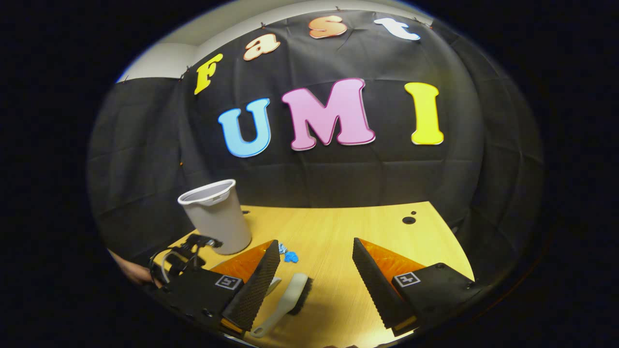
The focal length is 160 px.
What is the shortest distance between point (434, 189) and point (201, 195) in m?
1.040

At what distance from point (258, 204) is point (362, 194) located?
0.588 meters

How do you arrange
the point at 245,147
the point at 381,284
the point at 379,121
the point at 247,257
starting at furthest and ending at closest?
the point at 245,147, the point at 379,121, the point at 247,257, the point at 381,284

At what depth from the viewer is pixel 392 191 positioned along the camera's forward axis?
2.074 feet

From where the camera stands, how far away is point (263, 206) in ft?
2.854

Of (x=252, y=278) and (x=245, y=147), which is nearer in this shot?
(x=252, y=278)

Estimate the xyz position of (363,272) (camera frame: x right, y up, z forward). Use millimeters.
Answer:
(45, -91, 102)

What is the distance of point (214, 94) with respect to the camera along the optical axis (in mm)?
679

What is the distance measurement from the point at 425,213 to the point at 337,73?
0.752 m

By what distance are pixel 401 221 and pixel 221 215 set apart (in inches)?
24.12

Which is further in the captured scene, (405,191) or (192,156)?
(192,156)

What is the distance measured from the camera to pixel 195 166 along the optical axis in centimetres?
86.5

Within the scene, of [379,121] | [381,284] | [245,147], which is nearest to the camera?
[381,284]

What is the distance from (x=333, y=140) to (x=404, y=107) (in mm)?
351

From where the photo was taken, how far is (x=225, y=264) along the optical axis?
3.46 inches

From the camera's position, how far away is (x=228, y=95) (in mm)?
668

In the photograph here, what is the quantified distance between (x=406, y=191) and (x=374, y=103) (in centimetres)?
46.0

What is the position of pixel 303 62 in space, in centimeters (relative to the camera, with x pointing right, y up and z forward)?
(-3.3, 60.6, 52.6)

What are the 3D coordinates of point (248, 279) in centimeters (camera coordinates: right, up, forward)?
(-4.0, -7.4, 7.3)

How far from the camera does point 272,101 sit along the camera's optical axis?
0.637 meters

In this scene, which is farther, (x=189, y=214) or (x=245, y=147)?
(x=245, y=147)

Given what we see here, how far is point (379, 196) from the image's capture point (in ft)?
2.169

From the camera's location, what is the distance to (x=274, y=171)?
2.513 ft
